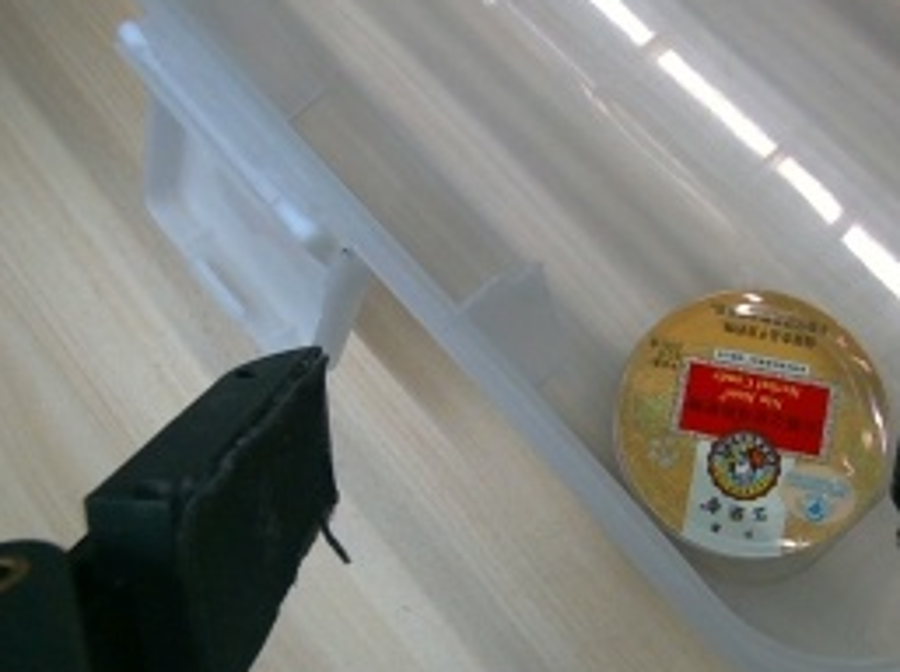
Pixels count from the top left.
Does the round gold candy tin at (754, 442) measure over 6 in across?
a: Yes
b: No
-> b: No
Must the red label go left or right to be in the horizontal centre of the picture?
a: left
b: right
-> a: left
